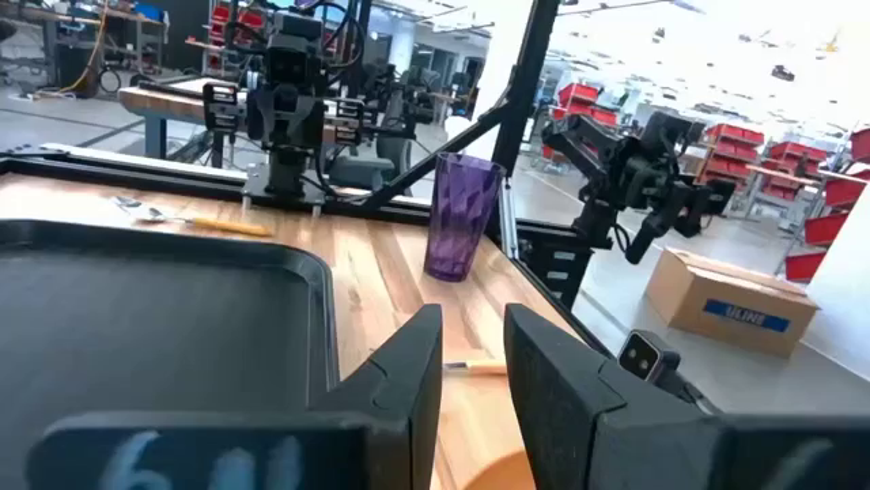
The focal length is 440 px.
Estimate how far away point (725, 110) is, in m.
4.69
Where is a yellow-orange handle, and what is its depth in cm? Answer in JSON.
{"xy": [239, 226], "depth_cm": 60.1}
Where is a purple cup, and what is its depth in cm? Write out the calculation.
Position in the image: (466, 174)
Edge pixels: (431, 213), (485, 224)
Size in the image = sqrt((485 - 431)^2 + (224 - 213)^2) = 55 px
True size ≈ 7.2 cm
Depth = focal length * true size / size in the image = 440 * 7.2 / 55 = 57.6 cm
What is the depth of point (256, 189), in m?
0.70
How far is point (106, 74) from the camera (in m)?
4.43
